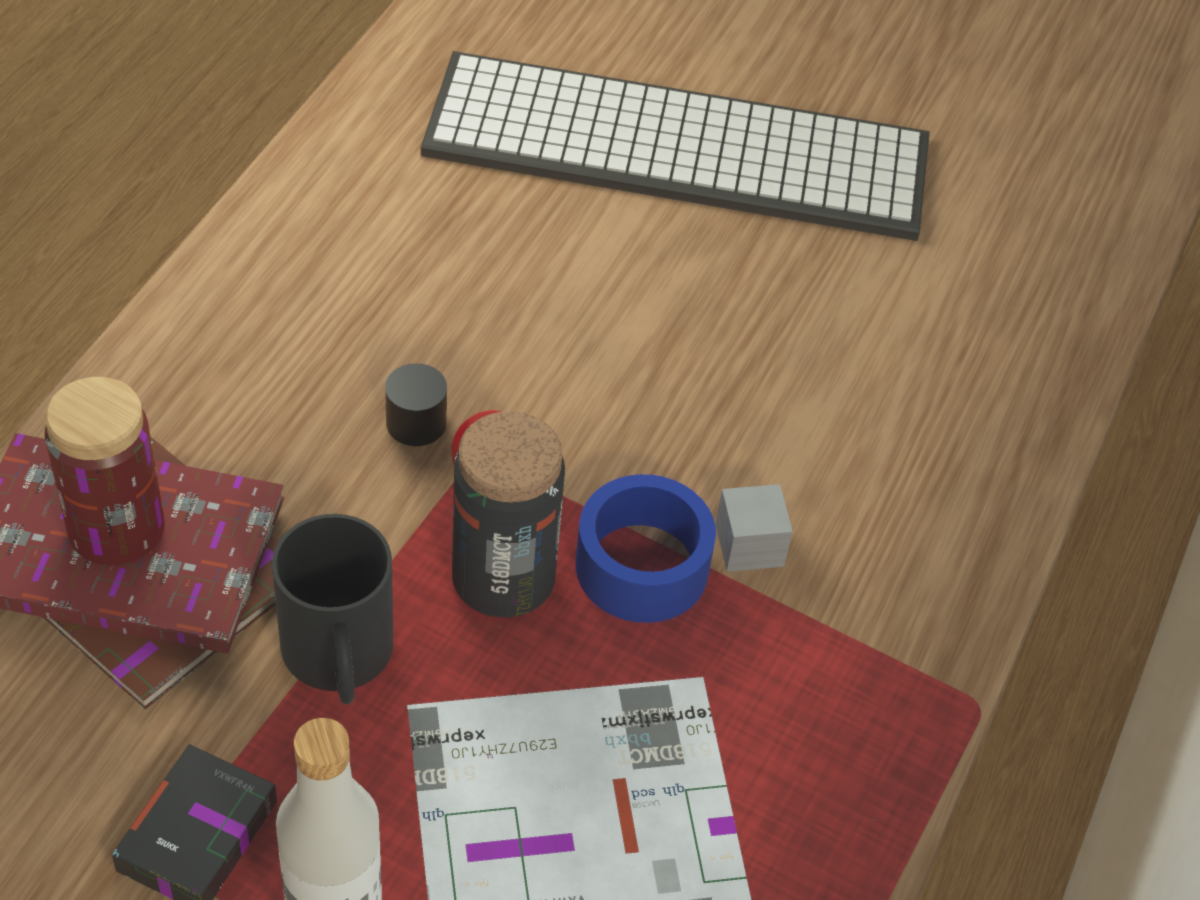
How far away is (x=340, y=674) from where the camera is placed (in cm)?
131.0

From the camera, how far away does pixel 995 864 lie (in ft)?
6.74

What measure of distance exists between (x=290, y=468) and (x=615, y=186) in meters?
0.40

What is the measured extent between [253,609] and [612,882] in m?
0.32

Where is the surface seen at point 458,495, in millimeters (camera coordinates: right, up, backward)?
(-96, -31, -1347)

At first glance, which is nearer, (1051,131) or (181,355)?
(181,355)

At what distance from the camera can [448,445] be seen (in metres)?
1.53

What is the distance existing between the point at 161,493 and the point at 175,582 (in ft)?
0.26

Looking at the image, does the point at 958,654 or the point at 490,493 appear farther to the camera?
the point at 958,654

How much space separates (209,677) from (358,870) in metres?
0.27

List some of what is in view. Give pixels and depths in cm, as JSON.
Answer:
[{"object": "jar", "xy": [104, 470], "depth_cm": 131.4}, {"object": "bottle", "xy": [328, 822], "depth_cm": 113.3}]

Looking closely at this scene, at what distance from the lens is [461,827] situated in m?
1.33

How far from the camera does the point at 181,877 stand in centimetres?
126.3

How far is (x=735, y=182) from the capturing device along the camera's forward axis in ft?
5.60

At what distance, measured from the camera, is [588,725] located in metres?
1.38

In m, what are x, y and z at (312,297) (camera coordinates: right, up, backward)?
(-0.233, 0.124, -1.613)

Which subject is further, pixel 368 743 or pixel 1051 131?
pixel 1051 131

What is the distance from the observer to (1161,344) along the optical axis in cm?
252.9
